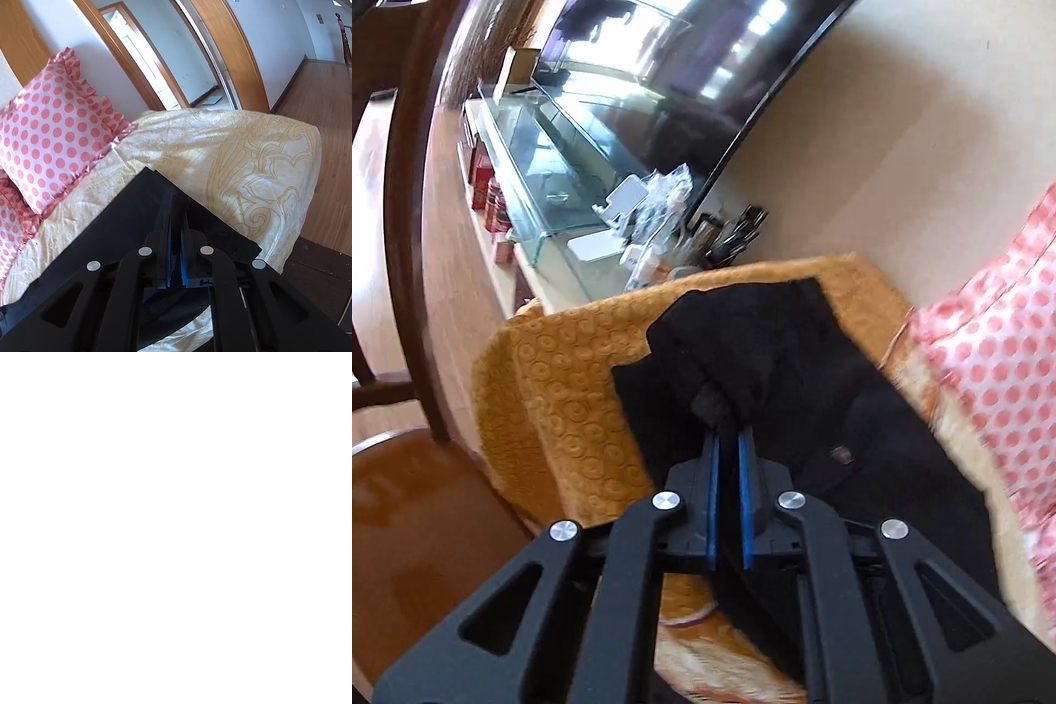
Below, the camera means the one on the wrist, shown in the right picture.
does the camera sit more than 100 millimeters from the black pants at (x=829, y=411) yes
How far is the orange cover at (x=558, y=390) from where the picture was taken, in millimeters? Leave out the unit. 141
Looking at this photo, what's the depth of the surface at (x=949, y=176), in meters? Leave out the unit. 0.406
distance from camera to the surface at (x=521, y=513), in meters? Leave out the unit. 0.353
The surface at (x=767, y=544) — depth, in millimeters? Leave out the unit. 64
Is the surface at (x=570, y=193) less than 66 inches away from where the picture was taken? yes
